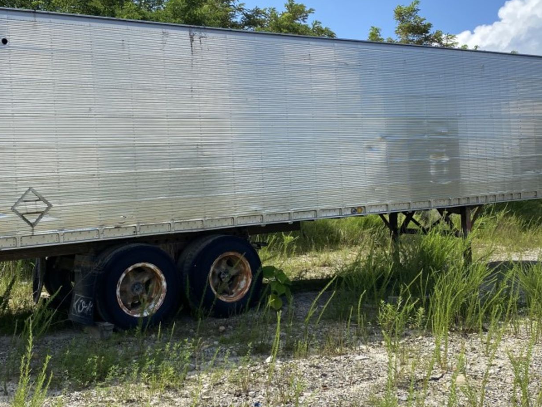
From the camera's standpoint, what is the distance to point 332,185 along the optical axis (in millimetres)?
9154

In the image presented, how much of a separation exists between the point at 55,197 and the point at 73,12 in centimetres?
1136

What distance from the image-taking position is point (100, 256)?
7312 millimetres

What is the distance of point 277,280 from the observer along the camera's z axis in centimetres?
843

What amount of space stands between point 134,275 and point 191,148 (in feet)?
5.91

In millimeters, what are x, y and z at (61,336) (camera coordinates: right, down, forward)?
(-2556, 1623, 7229)

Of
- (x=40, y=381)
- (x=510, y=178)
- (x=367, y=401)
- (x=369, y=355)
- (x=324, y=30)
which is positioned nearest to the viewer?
(x=40, y=381)

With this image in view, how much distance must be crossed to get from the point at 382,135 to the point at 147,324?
4.89 m

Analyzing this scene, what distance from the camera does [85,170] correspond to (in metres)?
7.05

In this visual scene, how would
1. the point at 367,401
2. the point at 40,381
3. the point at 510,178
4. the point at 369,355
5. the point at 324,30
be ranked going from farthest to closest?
the point at 324,30 > the point at 510,178 > the point at 369,355 > the point at 367,401 > the point at 40,381

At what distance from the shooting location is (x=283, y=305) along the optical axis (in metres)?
8.60

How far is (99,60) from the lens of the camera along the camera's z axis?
7.18 m

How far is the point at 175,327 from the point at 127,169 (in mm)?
2067

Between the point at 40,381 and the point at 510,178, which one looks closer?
the point at 40,381

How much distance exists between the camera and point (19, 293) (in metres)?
9.21

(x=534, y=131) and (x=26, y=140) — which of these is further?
(x=534, y=131)

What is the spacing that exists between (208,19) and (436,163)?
377 inches

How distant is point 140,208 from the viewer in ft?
24.3

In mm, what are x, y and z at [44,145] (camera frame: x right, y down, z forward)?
(-2638, -671, 6785)

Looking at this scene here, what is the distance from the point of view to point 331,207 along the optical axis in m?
9.14

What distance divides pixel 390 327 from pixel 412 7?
21490 mm

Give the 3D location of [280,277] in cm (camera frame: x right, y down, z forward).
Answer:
(12, 102, 843)
